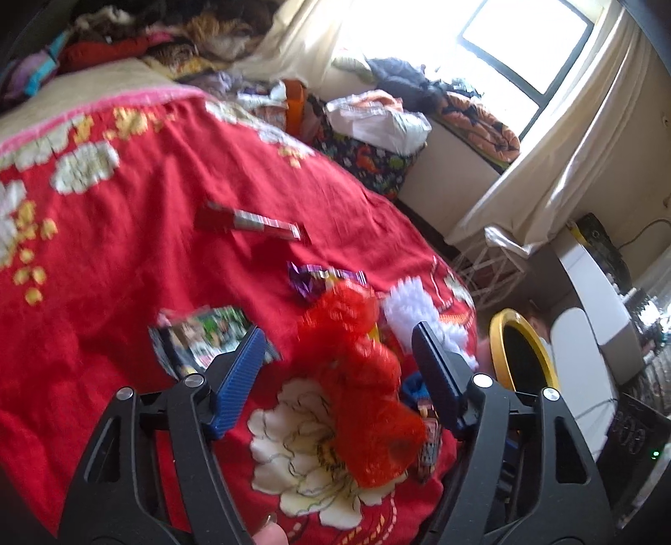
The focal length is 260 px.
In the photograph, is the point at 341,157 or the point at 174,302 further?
the point at 341,157

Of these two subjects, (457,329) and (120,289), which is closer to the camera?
(120,289)

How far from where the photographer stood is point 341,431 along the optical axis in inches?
5.71

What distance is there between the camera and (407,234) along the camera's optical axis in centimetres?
38.0

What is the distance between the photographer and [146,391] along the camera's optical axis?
0.374 ft

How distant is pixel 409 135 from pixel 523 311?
3.547 ft

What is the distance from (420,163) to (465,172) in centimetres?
26.8

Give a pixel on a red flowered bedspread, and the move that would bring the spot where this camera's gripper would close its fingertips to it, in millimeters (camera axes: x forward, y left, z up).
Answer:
[126, 210], offset (53, 201, 90)

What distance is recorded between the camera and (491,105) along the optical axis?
113.1cm

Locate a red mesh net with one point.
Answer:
(360, 377)

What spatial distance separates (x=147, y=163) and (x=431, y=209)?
1.49 metres

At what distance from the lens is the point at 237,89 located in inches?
36.82

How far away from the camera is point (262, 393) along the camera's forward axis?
0.15m

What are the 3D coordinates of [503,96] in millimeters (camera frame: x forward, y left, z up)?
(1351, -1307, 1323)

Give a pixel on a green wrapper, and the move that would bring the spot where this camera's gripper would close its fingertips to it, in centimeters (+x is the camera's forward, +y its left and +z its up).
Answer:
(209, 330), offset (1.3, 7.8, -0.5)

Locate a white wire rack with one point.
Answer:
(490, 268)

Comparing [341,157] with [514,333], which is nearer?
[514,333]

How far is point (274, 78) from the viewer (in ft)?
3.77

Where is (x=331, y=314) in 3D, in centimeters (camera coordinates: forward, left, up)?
(15.8, 0.2, -2.9)

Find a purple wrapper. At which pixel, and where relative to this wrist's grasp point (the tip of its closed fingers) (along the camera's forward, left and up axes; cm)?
(310, 279), offset (9.2, 2.1, 2.4)

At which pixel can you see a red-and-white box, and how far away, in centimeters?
[252, 222], 21.2 centimeters

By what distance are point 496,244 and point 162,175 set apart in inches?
50.12

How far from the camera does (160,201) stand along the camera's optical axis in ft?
0.66
